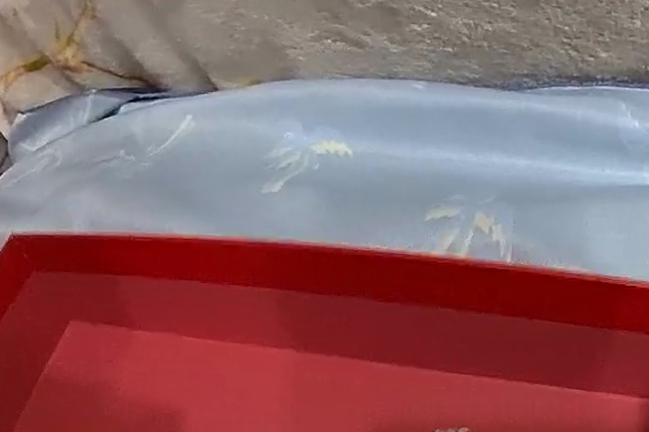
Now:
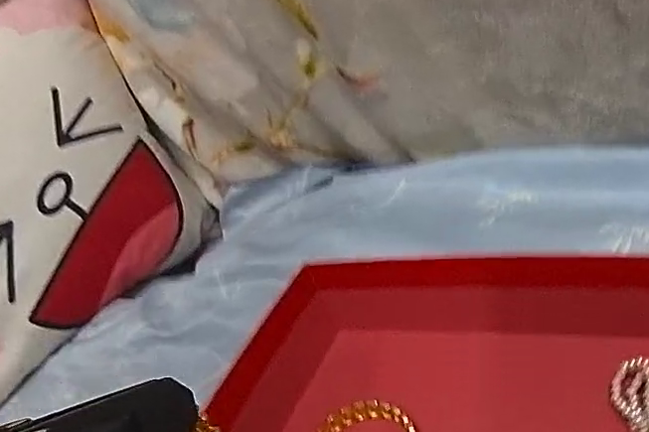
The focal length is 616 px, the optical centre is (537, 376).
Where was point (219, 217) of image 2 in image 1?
[7, 150]
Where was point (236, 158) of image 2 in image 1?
[23, 79]
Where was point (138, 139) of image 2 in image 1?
out of view
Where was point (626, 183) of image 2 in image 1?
[479, 141]
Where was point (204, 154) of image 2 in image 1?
out of view
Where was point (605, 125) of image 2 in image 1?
[463, 56]
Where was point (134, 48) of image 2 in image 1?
out of view
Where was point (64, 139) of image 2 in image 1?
out of view
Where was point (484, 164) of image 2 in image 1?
[290, 99]
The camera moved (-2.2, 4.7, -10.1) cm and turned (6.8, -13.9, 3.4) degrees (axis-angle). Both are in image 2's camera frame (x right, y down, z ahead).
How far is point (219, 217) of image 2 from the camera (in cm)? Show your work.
In image 1: (7, 150)
Lens distortion: too large to triangulate
Depth ≈ 54.1 cm
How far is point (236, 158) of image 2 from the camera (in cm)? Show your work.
In image 1: (23, 79)
Lens distortion: too large to triangulate
Depth ≈ 48.6 cm
